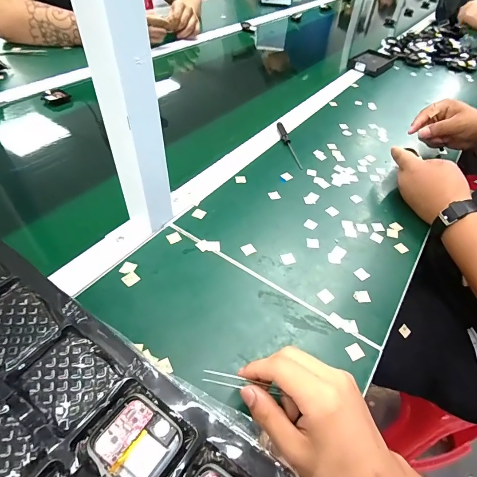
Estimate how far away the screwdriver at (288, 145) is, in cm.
58.8
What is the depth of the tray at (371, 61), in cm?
92.8
